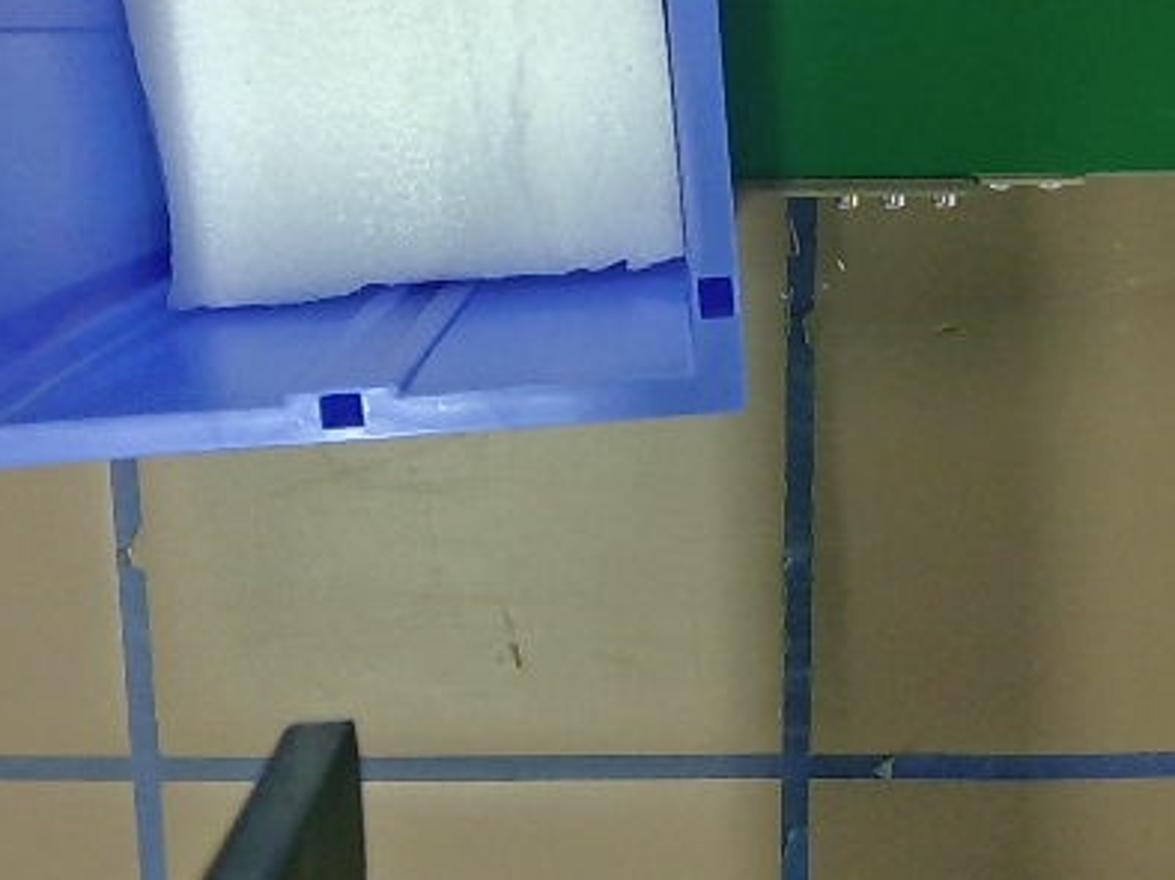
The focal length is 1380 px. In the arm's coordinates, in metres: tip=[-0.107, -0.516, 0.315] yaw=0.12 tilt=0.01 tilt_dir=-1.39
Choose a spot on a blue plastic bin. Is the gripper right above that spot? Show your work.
Blue plastic bin: at (22, 135)
Going straight down, the gripper lands at: (720, 395)
Offset right in the image ≈ -0.182 m
Offset up in the image ≈ 0.065 m
Image right, in the arm's axes = (cos(yaw), sin(yaw)) = (cos(0.12), sin(0.12)) = (0.993, 0.120)
Image up, in the arm's axes = (-sin(yaw), cos(yaw)) = (-0.120, 0.993)
Move = offset right × image right + offset up × image up = -0.182 × (0.993, 0.120) + 0.065 × (-0.120, 0.993) = (-0.189, 0.043) m
Goal = tip + move = (-0.107, -0.516) + (-0.189, 0.043) = (-0.296, -0.473) m
Distance to move = √((-0.189)² + 0.043²) = 0.194 m
Lined up (within 0.02 m)? 0.194 ≥ 0.02, so no
